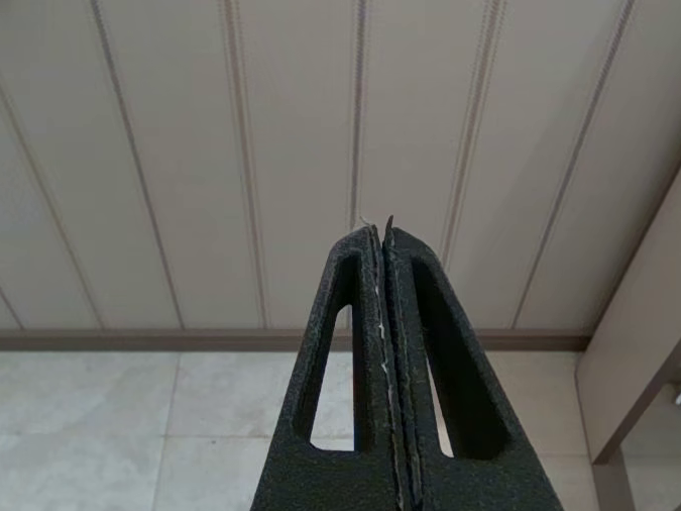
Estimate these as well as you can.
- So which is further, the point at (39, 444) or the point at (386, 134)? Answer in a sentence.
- Between the point at (386, 134) and the point at (39, 444), the one that lies farther from the camera is the point at (39, 444).
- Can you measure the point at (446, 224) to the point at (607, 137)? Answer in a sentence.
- A string stretched from the point at (446, 224) to the point at (607, 137) would measure 20.4 centimeters.
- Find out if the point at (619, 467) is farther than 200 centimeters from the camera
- no
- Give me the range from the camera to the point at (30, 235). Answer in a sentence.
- The estimated depth of the point at (30, 235) from the camera is 81.3 centimeters.
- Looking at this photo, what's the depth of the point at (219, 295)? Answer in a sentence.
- Looking through the camera, the point at (219, 295) is about 91.0 centimeters away.
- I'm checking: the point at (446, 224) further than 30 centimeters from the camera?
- yes
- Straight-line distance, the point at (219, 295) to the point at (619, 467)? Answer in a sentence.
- The segment joining the point at (219, 295) and the point at (619, 467) has a length of 58.8 centimeters.
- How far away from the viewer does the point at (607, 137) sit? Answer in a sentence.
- From the lens, the point at (607, 137) is about 71.8 centimeters away.
